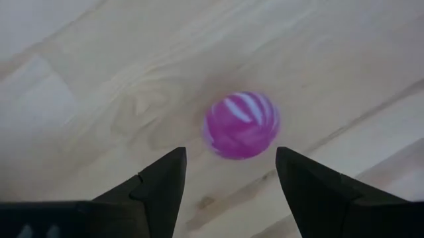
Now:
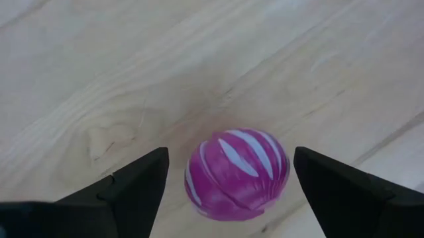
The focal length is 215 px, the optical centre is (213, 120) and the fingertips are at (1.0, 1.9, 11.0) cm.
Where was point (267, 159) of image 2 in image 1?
[259, 112]
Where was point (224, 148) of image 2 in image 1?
[229, 105]
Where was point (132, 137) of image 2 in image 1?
[166, 100]
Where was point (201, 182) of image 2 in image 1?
[214, 128]
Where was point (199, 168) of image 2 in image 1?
[212, 119]
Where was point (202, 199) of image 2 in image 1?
[214, 138]
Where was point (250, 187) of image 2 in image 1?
[247, 130]
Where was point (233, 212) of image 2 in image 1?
[237, 148]
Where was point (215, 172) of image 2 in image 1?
[223, 123]
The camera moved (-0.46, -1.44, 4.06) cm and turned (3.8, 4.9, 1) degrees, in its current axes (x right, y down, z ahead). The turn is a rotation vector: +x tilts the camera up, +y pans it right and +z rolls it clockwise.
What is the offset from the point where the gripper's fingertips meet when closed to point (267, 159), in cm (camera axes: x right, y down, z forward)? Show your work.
Match in image 1: (259, 112)
Lens distortion: small
Corrected for the turn = (259, 112) rotated by (-3.8, -4.9, -1) degrees = (240, 126)
Disparity in y = 126 - 159 = -33 px
Pixels from centre = 126 - 120 = 6 px
Depth = (focal length * move down - pixels from centre * move ahead) / disparity = (215 * (-1.44) - 6 * 4.06) / (-33) = (-309.6 - 24.36) / (-33) = -333.96 / (-33) = 10.1 cm
Right of the camera = (x - centre x) * depth / focal length = (267 - 213) * 10.1 / 215 = 2.5 cm
Down from the camera = (y - centre y) * depth / focal length = (159 - 120) * 10.1 / 215 = 1.8 cm
Offset = (right, down, depth) - fingertips = (2.5, 1.8, 10.1) - (1.0, 1.9, 11.0) = (1.5, -0.1, -0.9) cm
Between the fingers? yes
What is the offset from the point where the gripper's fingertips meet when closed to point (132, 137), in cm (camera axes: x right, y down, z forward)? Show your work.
Match in image 1: (166, 100)
Lens distortion: small
Corrected for the turn = (166, 100) rotated by (-3.8, -4.9, -1) degrees = (146, 115)
Disparity in y = 115 - 137 = -22 px
Pixels from centre = 115 - 120 = -5 px
Depth = (focal length * move down - pixels from centre * move ahead) / disparity = (215 * (-1.44) - (-5) * 4.06) / (-22) = (-309.6 - (-20.3)) / (-22) = -289.3 / (-22) = 13.2 cm
Right of the camera = (x - centre x) * depth / focal length = (132 - 213) * 13.2 / 215 = -5.0 cm
Down from the camera = (y - centre y) * depth / focal length = (137 - 120) * 13.2 / 215 = 1.0 cm
Offset = (right, down, depth) - fingertips = (-5.0, 1.0, 13.2) - (1.0, 1.9, 11.0) = (-6.0, -0.9, 2.2) cm
Between the fingers? no
